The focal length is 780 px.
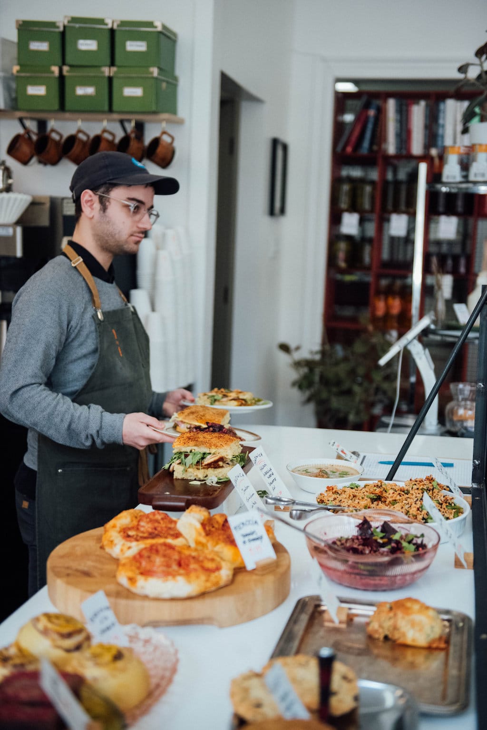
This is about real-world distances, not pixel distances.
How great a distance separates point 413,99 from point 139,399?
437 cm

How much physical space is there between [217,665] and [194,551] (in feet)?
0.71

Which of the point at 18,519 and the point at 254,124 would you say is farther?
the point at 254,124

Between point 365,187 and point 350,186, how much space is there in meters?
0.11

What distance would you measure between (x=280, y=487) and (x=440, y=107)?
14.9 feet

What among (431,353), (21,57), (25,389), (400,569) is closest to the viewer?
(400,569)

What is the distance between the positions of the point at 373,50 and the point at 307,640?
5.00 metres

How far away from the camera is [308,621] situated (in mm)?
1225

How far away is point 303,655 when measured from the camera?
109cm

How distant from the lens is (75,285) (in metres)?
2.22

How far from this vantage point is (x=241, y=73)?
442 centimetres

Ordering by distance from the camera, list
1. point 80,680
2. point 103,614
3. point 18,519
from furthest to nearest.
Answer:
1. point 18,519
2. point 103,614
3. point 80,680

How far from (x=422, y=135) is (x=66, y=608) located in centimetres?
513

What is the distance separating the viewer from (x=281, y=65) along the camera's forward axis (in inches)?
208

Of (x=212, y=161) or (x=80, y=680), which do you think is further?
(x=212, y=161)

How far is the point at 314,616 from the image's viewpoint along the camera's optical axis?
4.09 feet

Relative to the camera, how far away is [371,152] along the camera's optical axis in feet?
19.0

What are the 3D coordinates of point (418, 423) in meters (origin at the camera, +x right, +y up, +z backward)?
(0.40, -0.13, -1.80)

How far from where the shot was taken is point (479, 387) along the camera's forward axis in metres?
1.77

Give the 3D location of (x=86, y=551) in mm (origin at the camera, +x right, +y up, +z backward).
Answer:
(-278, -330, -1387)

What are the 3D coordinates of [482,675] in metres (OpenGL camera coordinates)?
(0.32, -0.41, -1.04)

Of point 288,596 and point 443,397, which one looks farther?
point 443,397

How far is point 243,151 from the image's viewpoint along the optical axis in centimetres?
512
